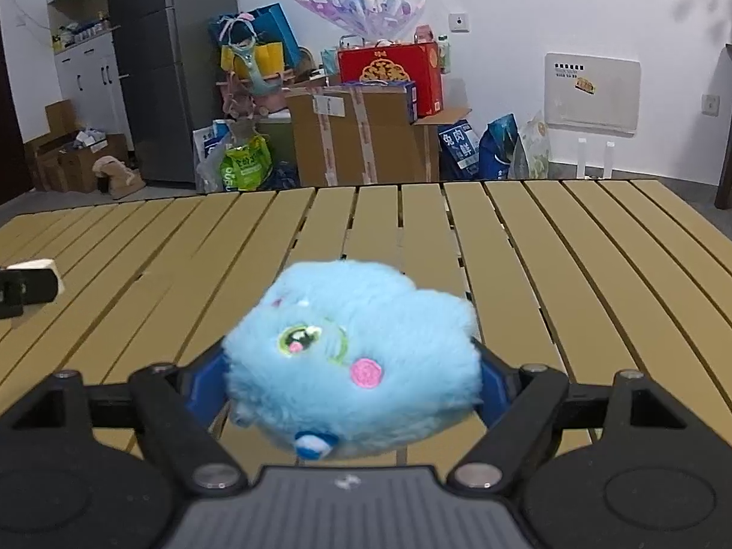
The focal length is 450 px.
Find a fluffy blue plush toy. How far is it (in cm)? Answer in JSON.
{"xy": [348, 359], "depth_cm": 11.3}
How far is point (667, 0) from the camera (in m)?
1.332
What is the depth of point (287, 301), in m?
0.130
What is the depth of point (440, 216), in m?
0.533
